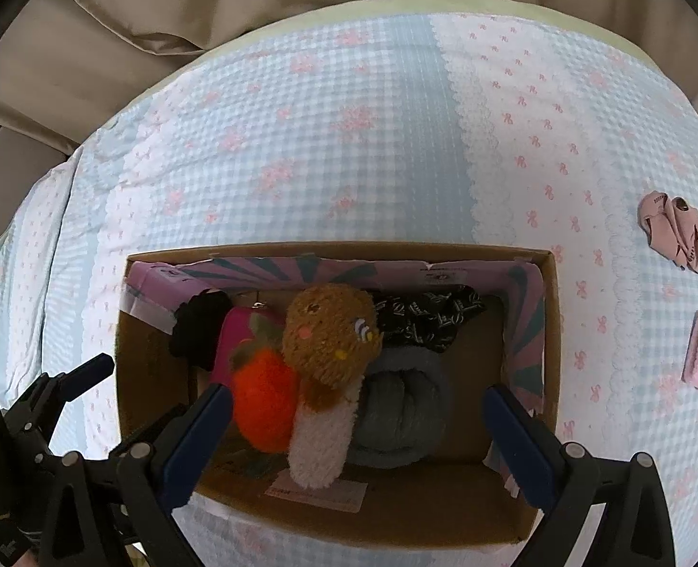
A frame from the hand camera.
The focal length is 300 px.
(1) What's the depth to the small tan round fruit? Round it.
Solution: not visible
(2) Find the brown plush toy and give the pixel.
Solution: (x=329, y=340)
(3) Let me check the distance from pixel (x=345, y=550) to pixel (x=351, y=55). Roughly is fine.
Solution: ~591 millimeters
